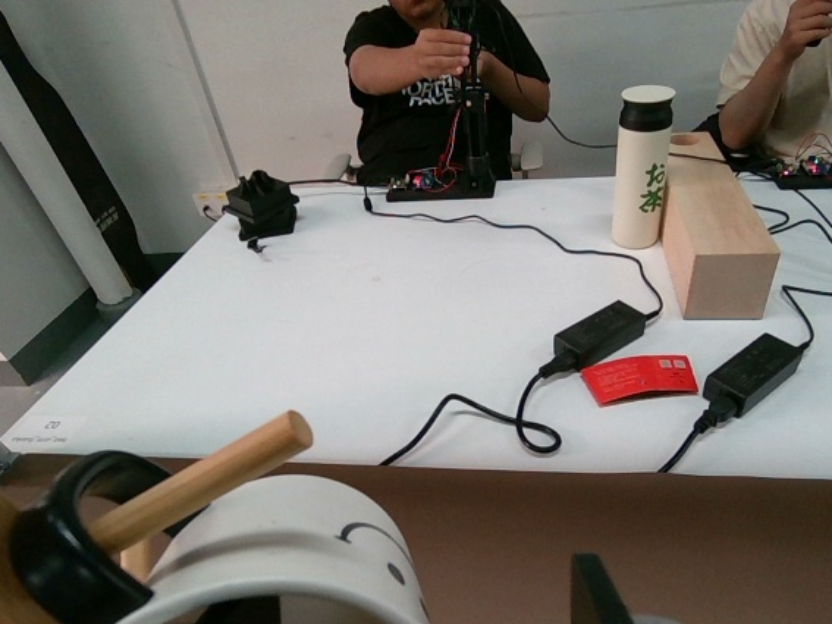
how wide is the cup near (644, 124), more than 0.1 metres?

no

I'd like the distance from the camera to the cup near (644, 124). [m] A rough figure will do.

0.72 metres from the camera.

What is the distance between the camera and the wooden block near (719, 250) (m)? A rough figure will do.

0.64 metres.

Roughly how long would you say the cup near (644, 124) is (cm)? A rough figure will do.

22 centimetres end to end.

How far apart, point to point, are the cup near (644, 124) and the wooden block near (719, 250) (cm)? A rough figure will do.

It comes to 20 centimetres.

